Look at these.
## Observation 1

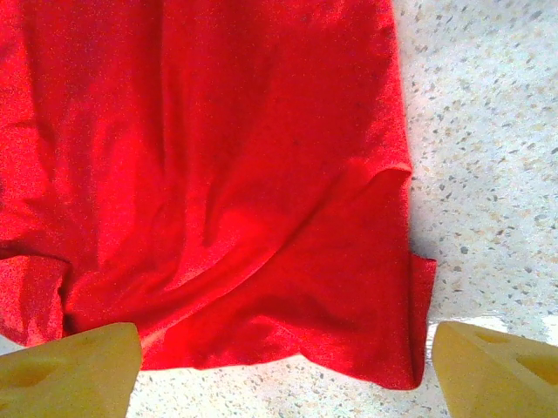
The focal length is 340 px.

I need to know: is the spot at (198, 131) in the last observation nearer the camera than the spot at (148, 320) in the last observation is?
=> yes
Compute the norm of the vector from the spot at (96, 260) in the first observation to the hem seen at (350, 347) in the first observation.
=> approximately 8.9in
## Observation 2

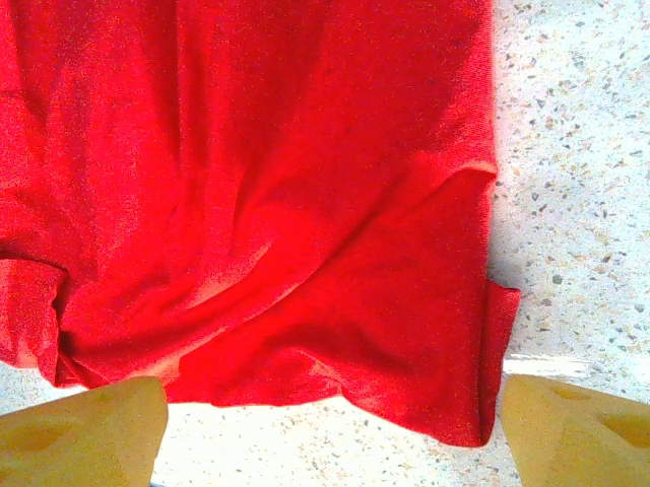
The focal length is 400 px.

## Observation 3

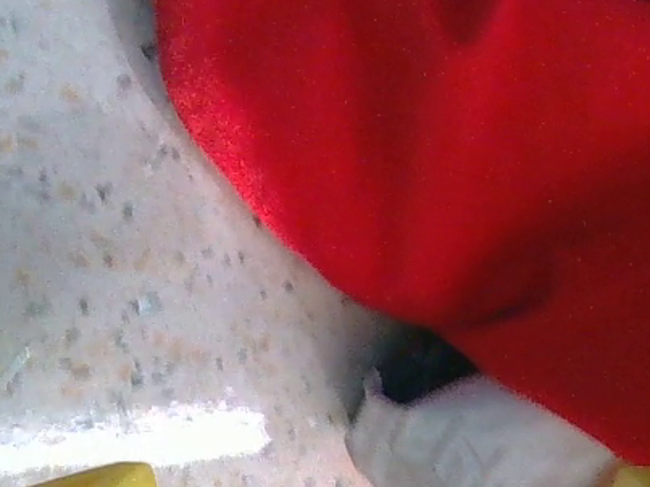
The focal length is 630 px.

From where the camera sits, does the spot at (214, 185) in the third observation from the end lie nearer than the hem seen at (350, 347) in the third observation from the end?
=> no
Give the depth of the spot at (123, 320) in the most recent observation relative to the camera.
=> approximately 4.7in
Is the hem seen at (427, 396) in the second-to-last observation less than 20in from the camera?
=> yes
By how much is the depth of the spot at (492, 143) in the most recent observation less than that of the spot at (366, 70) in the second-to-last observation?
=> 2.1in
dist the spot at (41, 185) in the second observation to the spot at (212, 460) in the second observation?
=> approximately 9.4in
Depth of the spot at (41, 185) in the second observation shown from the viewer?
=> approximately 11.8in
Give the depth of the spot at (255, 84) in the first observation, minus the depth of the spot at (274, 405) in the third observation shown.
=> 2.4in
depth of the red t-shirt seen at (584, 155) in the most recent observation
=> approximately 4.8in
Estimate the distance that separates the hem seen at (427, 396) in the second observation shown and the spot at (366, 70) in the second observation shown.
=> approximately 5.9in
